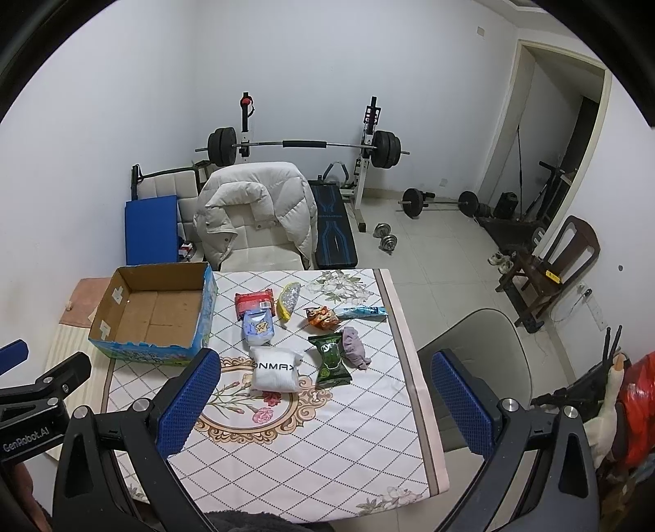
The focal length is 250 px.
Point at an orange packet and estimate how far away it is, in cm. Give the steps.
Pixel: (323, 317)
Opposite edges: (306, 318), (337, 318)
Apparent span = 337 - 306 = 31 px
Physical span ~ 7.8 cm
Distance = focal length * physical span / apparent span = 250 * 7.8 / 31 = 62.9 cm
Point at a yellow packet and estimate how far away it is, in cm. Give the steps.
Pixel: (288, 303)
Opposite edges: (279, 320), (294, 282)
Apparent span = sqrt((294 - 279)**2 + (320 - 282)**2) = 41 px
Physical span ~ 11.3 cm
Distance = focal length * physical span / apparent span = 250 * 11.3 / 41 = 68.9 cm
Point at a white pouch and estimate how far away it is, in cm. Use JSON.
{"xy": [274, 368], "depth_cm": 50.6}
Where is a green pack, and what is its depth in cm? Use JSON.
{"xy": [331, 360], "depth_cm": 54.6}
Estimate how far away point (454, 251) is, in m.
2.101
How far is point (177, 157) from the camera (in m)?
1.468
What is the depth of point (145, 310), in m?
0.606
